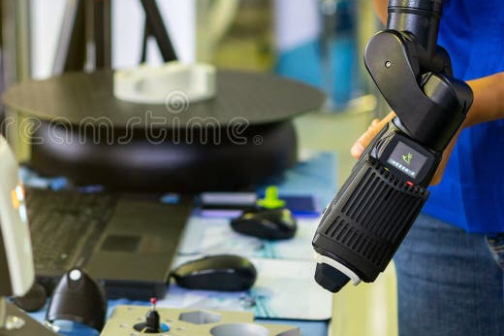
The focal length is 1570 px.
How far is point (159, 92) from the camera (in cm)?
246.4
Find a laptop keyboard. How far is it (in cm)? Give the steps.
Position in the image: (66, 226)
Endpoints: (33, 258), (98, 194)
Apparent size = sqrt((98 - 33)^2 + (258 - 194)^2) = 91 px
Actual size ≈ 12.9 cm
Distance = focal length * actual size / apparent size = 1570 * 12.9 / 91 = 222.6 cm
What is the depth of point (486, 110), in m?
1.84
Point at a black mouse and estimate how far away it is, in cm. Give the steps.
Position in the image: (216, 274)
Endpoints: (172, 275), (255, 273)
Apparent size = sqrt((255 - 172)^2 + (275 - 273)^2) = 83 px
Actual size ≈ 10.6 cm
Distance = focal length * actual size / apparent size = 1570 * 10.6 / 83 = 200.5 cm
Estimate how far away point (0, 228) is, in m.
1.48
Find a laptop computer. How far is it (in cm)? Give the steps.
Position in the image: (107, 239)
Endpoints: (31, 229), (176, 247)
Apparent size = sqrt((176 - 31)^2 + (247 - 229)^2) = 146 px
Actual size ≈ 20.3 cm
Distance = focal length * actual size / apparent size = 1570 * 20.3 / 146 = 218.3 cm
